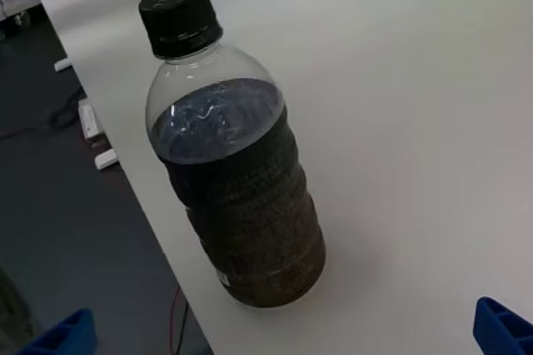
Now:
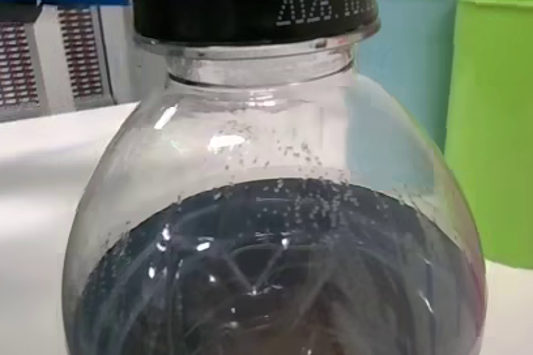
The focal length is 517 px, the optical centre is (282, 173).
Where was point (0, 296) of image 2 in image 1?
[113, 76]
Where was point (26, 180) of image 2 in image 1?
[94, 11]
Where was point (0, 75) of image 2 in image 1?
out of view
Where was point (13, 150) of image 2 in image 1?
out of view
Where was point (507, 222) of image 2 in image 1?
out of view
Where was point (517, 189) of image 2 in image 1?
out of view
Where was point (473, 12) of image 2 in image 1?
out of view
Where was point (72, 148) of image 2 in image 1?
out of view
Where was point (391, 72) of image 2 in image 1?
out of view
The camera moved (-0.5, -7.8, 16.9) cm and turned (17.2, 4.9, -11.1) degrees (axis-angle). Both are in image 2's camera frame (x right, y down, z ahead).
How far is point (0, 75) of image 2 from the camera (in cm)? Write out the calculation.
In image 1: out of view, so can't triangulate
Depth by eye ~ 323.5 cm
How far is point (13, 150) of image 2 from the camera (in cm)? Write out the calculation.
In image 1: out of view, so can't triangulate
Depth by eye ~ 75.3 cm
